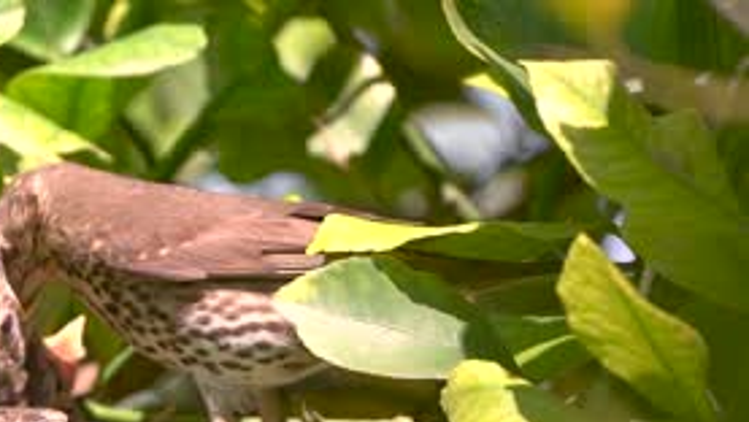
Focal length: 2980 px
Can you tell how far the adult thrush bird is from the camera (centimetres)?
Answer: 93.3 centimeters
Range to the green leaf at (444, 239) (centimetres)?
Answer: 71.2 centimeters
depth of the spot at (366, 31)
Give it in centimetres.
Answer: 96.7 centimeters
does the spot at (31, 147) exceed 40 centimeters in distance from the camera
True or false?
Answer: true
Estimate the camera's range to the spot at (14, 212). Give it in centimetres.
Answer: 90.0 centimeters
